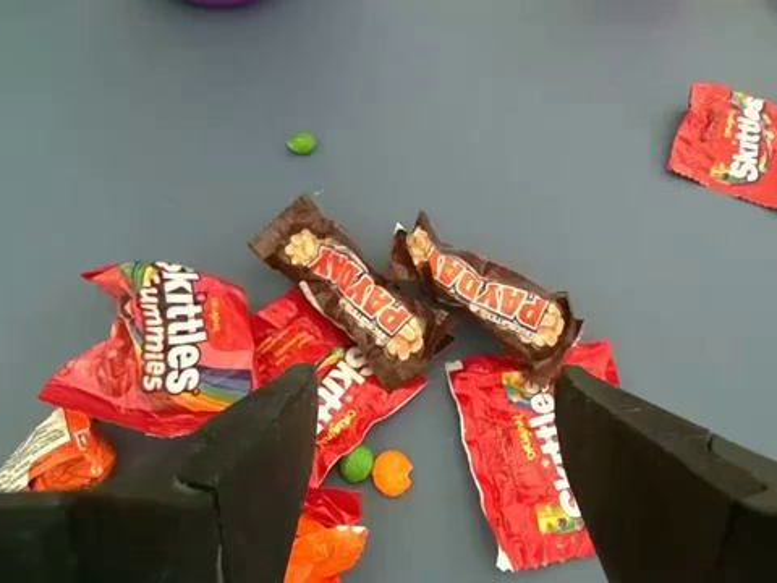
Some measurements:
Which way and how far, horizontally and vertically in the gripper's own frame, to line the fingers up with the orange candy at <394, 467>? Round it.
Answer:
left 1 centimeter, down 8 centimeters
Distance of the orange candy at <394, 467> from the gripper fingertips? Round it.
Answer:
10 centimeters
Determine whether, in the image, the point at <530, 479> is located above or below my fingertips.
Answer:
below
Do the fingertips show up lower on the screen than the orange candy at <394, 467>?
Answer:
no
